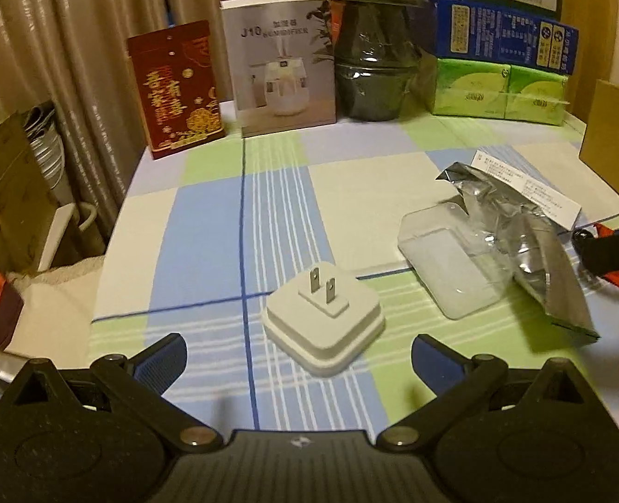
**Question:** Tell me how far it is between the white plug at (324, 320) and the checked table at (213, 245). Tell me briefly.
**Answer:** That's roughly 131 millimeters.

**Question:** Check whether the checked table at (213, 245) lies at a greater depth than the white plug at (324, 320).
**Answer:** Yes

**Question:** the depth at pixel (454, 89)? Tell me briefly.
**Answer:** It's 430 millimeters away.

